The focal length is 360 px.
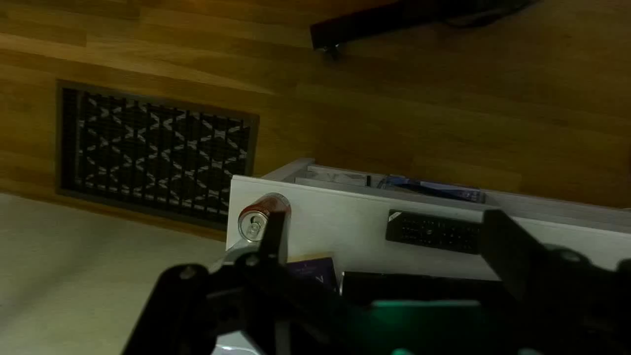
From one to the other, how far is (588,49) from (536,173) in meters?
0.407

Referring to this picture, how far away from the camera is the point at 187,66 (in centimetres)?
133.6

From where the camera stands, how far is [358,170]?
1.293m

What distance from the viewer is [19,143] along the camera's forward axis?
1527 mm

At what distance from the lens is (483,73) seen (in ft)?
3.840

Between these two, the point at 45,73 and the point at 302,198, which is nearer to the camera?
the point at 302,198

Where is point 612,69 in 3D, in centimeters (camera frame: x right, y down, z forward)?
(90.3, -33.7, 111.2)

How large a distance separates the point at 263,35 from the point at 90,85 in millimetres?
731

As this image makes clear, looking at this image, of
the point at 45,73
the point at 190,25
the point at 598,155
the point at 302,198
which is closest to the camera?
the point at 302,198

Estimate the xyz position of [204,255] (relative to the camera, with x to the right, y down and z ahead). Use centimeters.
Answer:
(-44.1, 29.5, 140.7)

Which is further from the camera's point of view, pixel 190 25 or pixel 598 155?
pixel 190 25

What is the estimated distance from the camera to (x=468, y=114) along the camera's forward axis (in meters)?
1.199

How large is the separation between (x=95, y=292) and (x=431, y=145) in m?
1.205

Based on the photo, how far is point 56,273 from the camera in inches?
47.84

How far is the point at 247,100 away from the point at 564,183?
1117 millimetres

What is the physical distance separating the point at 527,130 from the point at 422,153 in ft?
1.100

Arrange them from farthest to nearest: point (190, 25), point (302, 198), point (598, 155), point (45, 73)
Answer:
point (45, 73) > point (190, 25) > point (598, 155) > point (302, 198)

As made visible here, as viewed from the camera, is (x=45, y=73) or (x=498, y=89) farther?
(x=45, y=73)

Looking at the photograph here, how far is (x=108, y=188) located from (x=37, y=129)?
38.6 cm

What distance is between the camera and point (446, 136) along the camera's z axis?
1.224 meters

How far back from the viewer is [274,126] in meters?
1.316

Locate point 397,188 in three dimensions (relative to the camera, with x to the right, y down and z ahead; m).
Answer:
(0.223, 0.026, 1.019)

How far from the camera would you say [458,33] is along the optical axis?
1.163 metres
